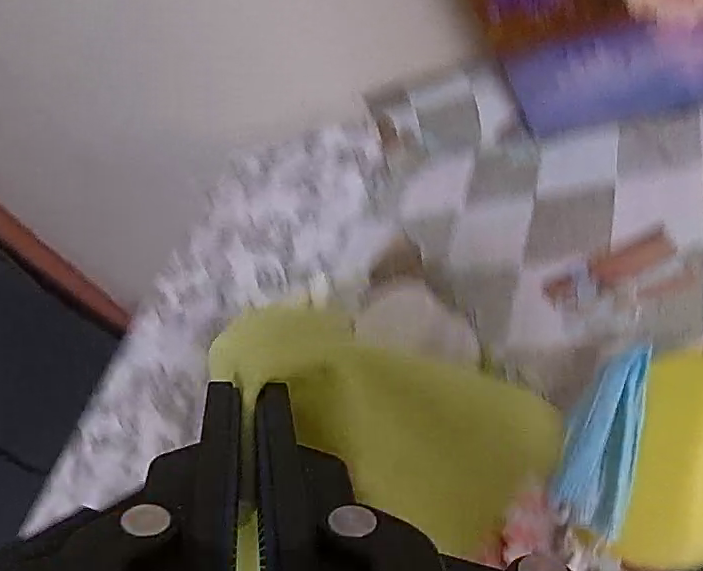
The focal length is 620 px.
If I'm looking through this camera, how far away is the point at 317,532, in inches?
3.1
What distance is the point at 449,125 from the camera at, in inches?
21.5
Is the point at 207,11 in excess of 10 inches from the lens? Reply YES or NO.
YES.
